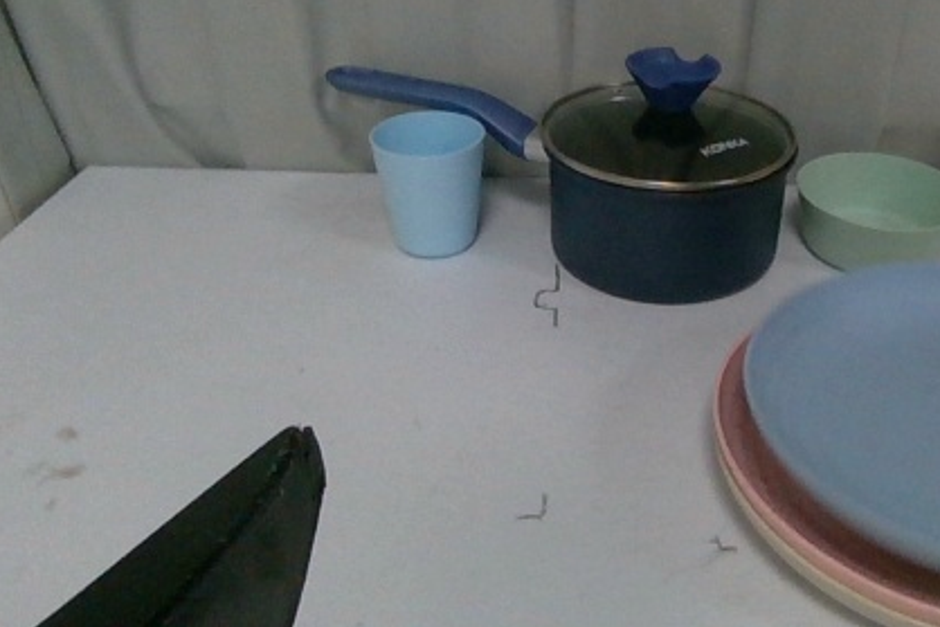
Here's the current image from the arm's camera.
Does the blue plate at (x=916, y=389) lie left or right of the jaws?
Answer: right
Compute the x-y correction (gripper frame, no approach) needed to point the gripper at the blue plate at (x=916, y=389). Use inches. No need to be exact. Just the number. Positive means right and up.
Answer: [6, -9]
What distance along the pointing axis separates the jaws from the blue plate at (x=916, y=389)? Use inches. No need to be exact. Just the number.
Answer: 11
